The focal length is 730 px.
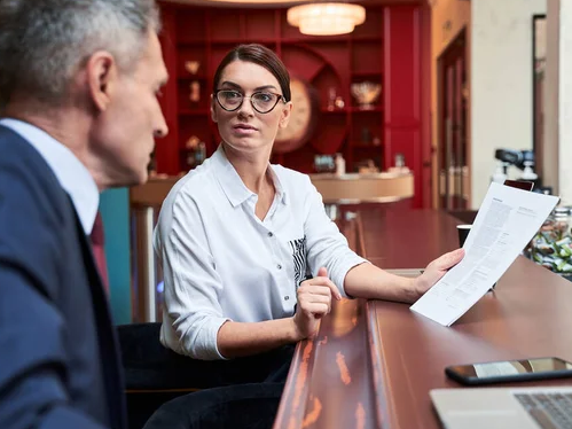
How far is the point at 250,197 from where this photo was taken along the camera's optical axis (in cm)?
189

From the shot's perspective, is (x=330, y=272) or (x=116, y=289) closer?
(x=330, y=272)

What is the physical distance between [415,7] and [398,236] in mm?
8194

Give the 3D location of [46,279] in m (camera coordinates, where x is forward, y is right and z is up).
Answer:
(0.73, -0.23, -0.06)

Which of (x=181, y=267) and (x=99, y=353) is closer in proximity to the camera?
(x=99, y=353)

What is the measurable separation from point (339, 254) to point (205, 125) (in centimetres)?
884

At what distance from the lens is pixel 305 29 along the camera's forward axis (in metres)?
7.62

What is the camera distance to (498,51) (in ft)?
18.0

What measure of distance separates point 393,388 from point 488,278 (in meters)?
0.50

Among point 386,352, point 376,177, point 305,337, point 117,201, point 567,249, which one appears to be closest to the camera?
point 386,352

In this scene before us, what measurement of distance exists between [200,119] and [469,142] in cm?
555

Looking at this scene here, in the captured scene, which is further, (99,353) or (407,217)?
(407,217)

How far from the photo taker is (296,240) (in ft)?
6.53

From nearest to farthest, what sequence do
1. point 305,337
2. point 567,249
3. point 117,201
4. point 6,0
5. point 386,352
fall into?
1. point 6,0
2. point 386,352
3. point 305,337
4. point 567,249
5. point 117,201

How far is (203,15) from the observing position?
10430 mm

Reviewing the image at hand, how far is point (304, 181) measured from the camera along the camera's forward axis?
2.14 metres

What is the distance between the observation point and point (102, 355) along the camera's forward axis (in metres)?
0.91

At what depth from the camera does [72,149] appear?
2.96 feet

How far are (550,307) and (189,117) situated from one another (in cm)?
944

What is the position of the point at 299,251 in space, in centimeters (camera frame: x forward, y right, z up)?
(201, 4, -10)

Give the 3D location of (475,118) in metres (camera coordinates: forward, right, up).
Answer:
(5.62, 1.46, 0.74)

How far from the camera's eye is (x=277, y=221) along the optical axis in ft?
6.45

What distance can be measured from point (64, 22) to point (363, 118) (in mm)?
9863
